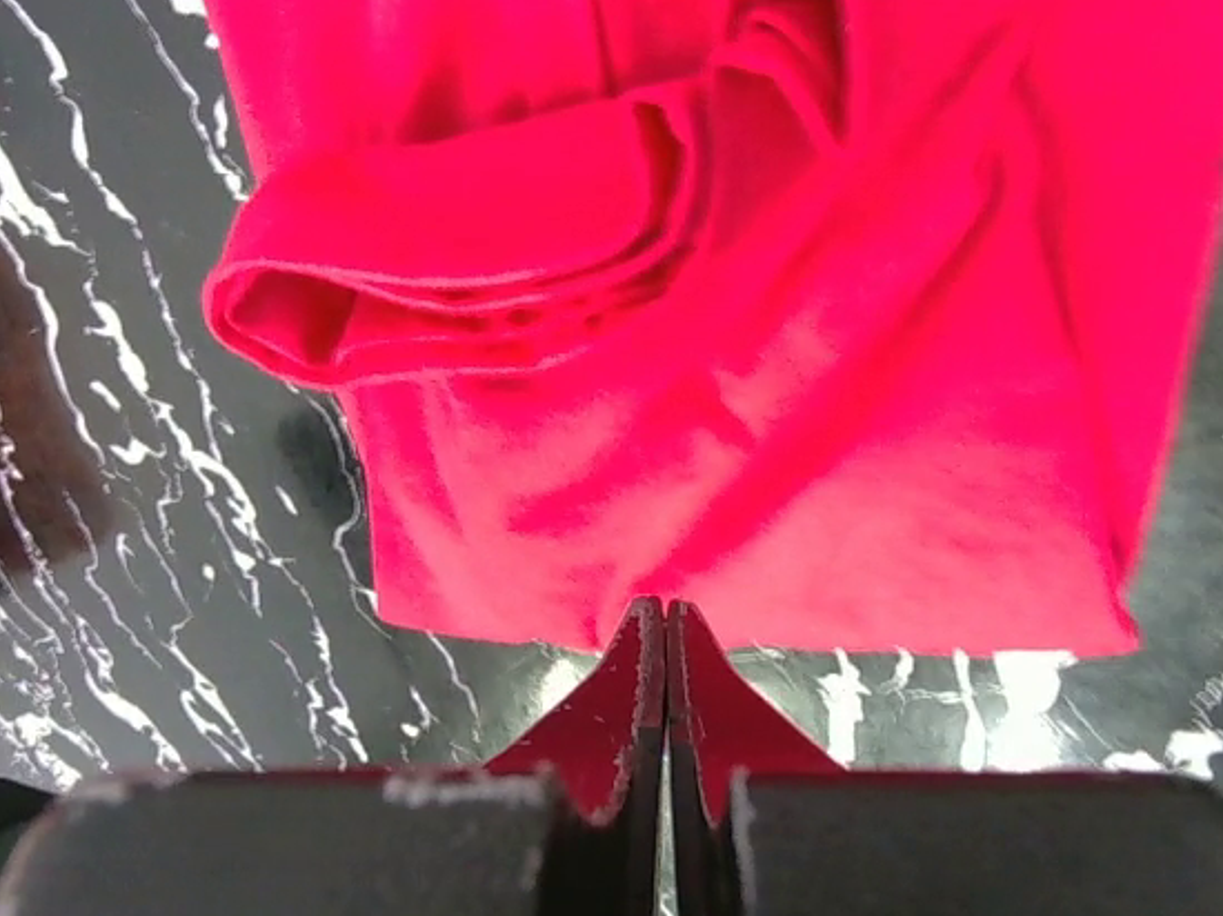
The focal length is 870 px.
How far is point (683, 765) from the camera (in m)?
0.083
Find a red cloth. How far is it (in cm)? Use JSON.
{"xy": [752, 290], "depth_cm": 16.7}
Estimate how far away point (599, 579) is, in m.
0.212
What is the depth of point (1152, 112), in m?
0.144
